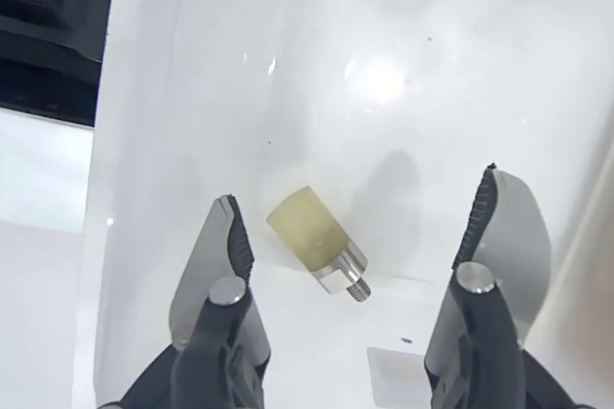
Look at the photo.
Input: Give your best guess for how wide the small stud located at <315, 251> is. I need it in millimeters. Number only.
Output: 26
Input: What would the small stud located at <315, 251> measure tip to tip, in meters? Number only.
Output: 0.068
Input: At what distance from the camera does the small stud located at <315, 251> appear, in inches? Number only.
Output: 7.1
